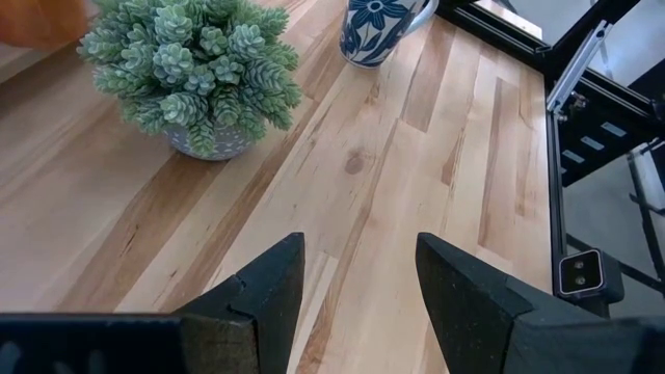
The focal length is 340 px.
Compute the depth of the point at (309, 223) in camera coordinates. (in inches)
12.1 in, roughly.
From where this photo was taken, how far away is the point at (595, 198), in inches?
80.3 in, roughly.
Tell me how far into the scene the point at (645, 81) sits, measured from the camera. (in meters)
Roughly 2.431 m from the viewpoint.
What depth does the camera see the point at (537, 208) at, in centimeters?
It's about 41.8 cm away.
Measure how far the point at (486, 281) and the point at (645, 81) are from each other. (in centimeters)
Just about 334.9 cm.
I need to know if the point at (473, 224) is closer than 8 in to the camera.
no
